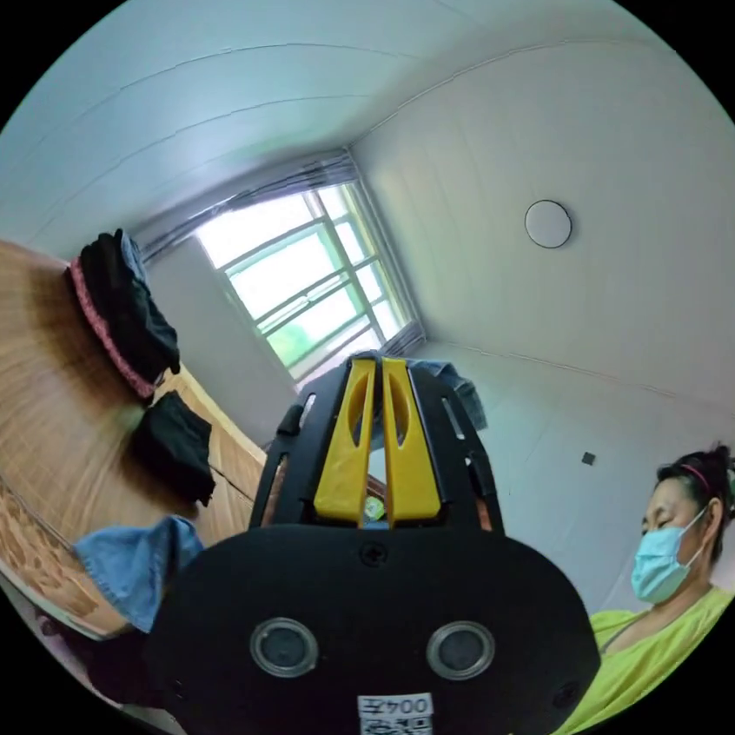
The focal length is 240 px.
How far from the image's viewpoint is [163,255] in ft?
7.00

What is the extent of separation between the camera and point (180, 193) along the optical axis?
184.0cm

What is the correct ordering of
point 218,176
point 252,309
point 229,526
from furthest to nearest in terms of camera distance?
point 252,309, point 218,176, point 229,526

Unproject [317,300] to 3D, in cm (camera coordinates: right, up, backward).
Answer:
(-76.7, 102.9, -362.8)

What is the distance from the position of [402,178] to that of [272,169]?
182.3cm

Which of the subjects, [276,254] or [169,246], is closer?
[169,246]

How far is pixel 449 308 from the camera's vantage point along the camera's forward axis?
3.92 m

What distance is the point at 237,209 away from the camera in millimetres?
2445

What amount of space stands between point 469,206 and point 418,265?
1.44 metres

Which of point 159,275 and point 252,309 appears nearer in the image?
point 159,275

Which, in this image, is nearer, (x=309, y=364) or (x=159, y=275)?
(x=159, y=275)

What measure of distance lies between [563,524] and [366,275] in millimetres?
4292

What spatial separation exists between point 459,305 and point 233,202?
3597 millimetres

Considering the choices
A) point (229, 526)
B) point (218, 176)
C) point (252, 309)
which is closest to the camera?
point (229, 526)

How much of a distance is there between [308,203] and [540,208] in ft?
10.23

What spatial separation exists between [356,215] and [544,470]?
443.1 centimetres

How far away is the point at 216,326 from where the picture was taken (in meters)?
2.74

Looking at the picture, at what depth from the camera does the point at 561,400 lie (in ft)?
7.96

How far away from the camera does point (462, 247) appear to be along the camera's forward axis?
2.95m

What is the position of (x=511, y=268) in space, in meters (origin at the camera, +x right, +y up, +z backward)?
(1.794, 1.236, -2.593)

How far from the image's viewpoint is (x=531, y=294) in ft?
8.49

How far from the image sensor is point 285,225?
305.4 centimetres

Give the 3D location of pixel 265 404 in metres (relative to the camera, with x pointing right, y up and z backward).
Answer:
(-1.477, -0.536, -3.353)
